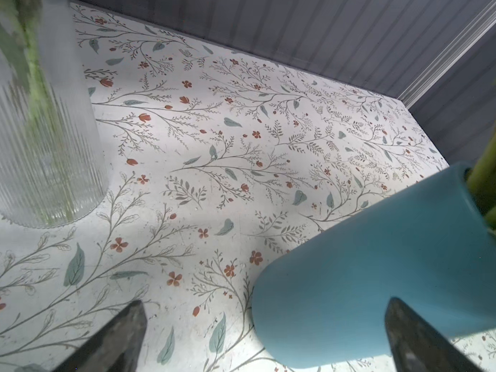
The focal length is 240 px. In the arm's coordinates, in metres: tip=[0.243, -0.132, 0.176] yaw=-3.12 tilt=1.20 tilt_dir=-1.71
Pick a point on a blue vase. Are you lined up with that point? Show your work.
Blue vase: at (385, 275)
Spot straight below the gripper: (187, 359)
Offset right in the picture ≈ 0.069 m
Offset up in the picture ≈ 0.021 m
Picture right, in the arm's axes = (cos(yaw), sin(yaw)) = (cos(-3.12), sin(-3.12)) = (-1.000, -0.022)
Picture up, in the arm's axes = (-sin(yaw), cos(yaw)) = (0.022, -1.000)
Move = offset right × picture right + offset up × picture up = 0.069 × (-1.000, -0.022) + 0.021 × (0.022, -1.000) = (-0.069, -0.023) m
Target = tip + move = (0.243, -0.132) + (-0.069, -0.023) = (0.174, -0.155) m
Distance to move = √((-0.069)² + (-0.023)²) = 0.073 m
Lined up (within 0.02 m)? 0.073 ≥ 0.02, so no
